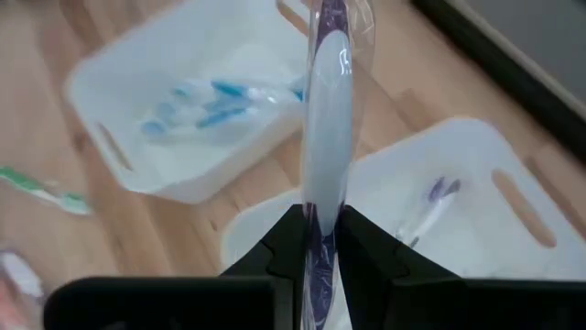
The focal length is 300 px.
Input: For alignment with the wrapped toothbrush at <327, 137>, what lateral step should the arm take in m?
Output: Right 0.001 m
